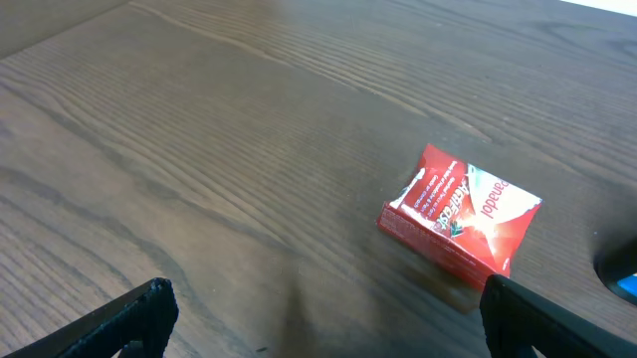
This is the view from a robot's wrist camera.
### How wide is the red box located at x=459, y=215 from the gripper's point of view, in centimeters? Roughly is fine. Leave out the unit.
8

